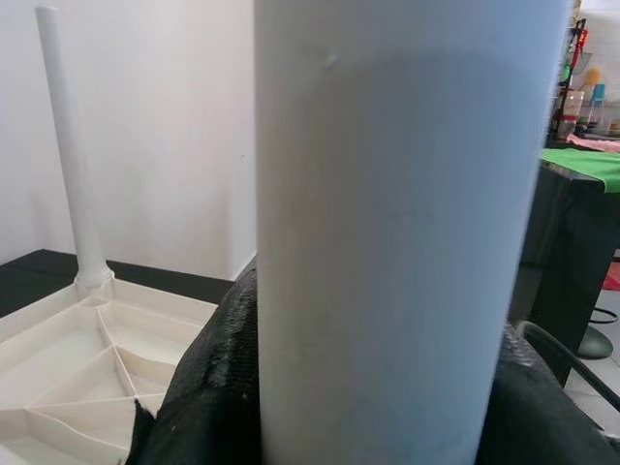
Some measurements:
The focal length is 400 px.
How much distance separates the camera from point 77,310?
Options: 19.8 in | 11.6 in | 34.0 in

19.8 in

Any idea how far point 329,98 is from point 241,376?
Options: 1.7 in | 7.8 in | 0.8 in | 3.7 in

1.7 in

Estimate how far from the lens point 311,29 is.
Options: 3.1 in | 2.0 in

2.0 in

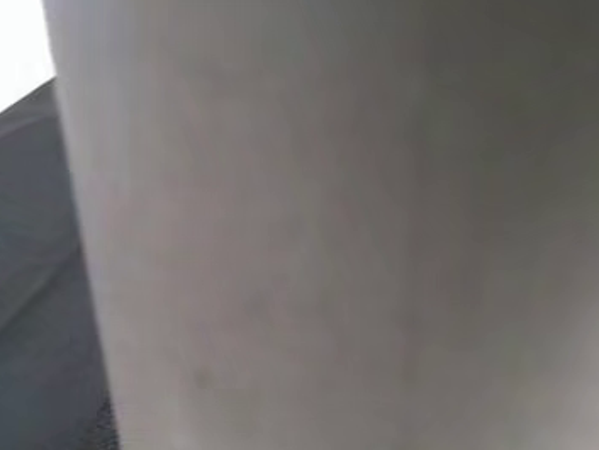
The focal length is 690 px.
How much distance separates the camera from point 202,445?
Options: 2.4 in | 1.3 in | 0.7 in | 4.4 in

2.4 in

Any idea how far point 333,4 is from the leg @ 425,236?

0.7 in

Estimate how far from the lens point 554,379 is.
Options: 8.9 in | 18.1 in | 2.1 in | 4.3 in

2.1 in

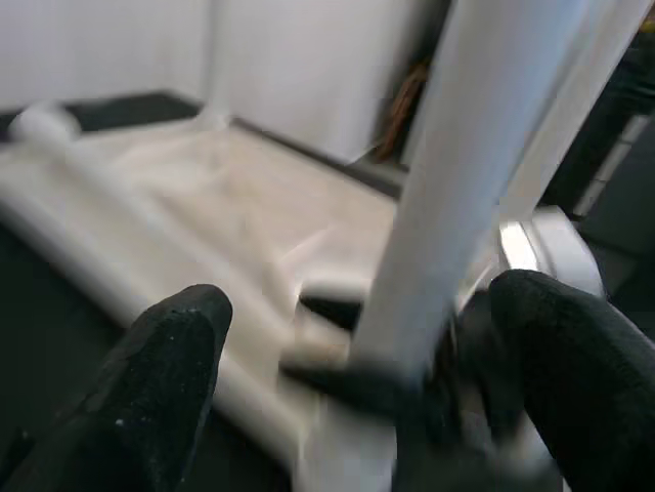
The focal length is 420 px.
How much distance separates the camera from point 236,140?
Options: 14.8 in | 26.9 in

26.9 in

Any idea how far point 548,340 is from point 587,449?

0.7 in

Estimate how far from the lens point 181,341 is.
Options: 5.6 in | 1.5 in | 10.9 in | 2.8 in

2.8 in

